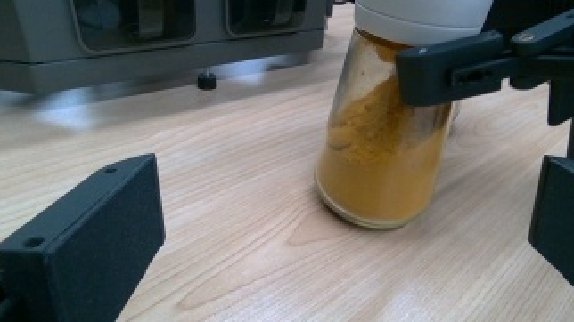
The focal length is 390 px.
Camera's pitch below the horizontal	34°
